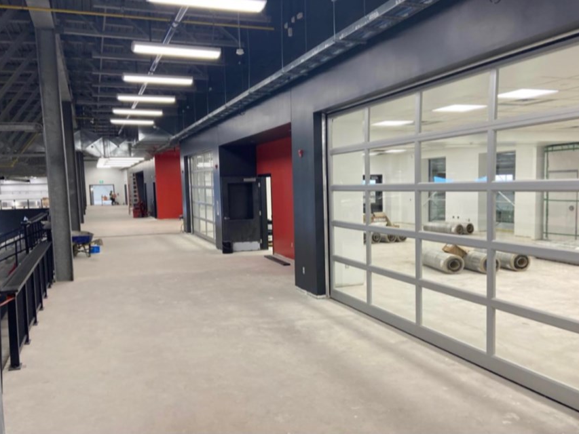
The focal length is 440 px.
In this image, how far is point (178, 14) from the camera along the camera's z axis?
270 inches

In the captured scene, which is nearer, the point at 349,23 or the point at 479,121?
the point at 479,121

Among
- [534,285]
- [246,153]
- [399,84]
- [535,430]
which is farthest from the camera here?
[246,153]

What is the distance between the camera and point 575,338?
4.88 m

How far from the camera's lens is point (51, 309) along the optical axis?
6547 mm

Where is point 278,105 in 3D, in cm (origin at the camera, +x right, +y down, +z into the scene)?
(-19, -195, 773)

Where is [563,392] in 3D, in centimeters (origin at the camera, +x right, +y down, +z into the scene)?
(212, 136, 339)

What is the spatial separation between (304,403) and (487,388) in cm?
156

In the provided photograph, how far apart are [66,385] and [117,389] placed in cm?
51

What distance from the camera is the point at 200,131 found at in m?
13.3

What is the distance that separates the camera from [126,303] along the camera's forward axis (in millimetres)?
6807

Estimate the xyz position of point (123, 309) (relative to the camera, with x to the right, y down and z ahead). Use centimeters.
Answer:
(-242, 135, 647)

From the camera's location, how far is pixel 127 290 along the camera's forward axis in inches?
301

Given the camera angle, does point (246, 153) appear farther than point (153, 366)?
Yes

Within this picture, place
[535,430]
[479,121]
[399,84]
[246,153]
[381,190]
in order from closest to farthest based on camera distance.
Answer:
[535,430] < [479,121] < [399,84] < [381,190] < [246,153]

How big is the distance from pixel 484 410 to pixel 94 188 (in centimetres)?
4524

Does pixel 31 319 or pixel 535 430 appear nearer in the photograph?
pixel 535 430

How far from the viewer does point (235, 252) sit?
11708 mm

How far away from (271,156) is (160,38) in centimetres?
366

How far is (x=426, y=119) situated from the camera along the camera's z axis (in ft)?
16.4

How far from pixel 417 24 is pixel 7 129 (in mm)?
7188

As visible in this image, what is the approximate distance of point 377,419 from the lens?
3.30 metres

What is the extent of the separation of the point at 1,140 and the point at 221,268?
11815 millimetres
